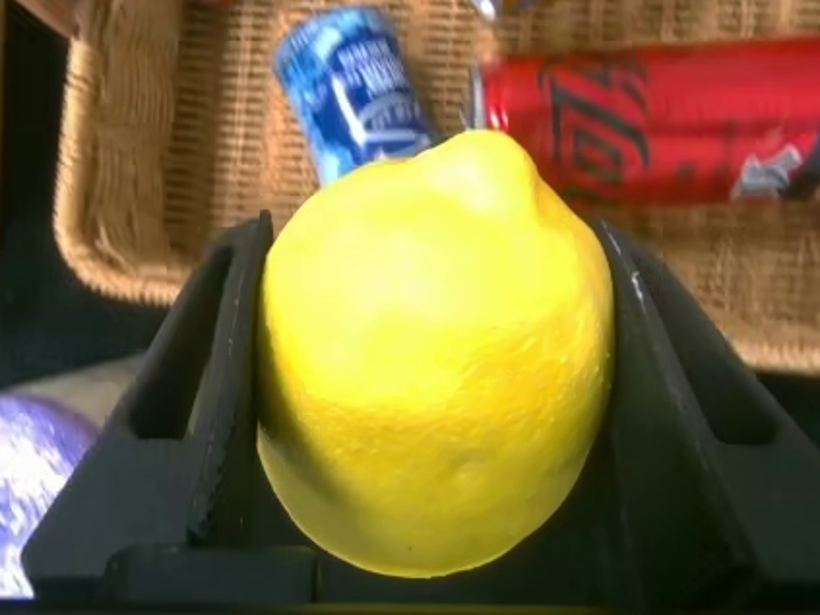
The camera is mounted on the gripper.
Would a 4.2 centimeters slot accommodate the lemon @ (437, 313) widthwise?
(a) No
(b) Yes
a
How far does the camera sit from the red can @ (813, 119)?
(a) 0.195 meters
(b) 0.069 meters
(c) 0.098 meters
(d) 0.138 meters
a
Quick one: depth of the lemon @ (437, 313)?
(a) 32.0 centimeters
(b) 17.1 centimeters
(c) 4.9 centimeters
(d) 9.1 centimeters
d
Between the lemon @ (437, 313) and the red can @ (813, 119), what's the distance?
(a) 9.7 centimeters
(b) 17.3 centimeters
b
